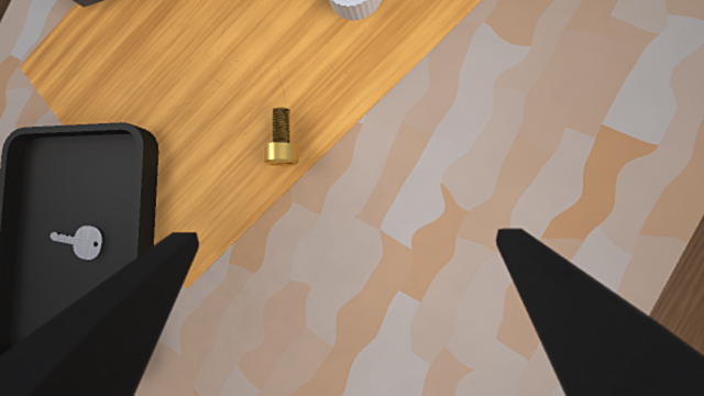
The range offset of the spot at (7, 63) beyond the bolt at (281, 144) is 7.9 centimetres.
Of the spot at (107, 228) and the spot at (530, 175), the shallower in depth is the spot at (530, 175).
Going straight from the key at (84, 241) to the tray at (64, 201) covers 3.8 centimetres.
The range from the camera to the tray at (64, 201) is 28.1 centimetres.
From the lens, the spot at (430, 344) is about 22.4 centimetres away.
The key at (84, 241) appears at a camera distance of 27.1 centimetres.
The distance between the lens and the spot at (202, 334) is 25.4 centimetres.
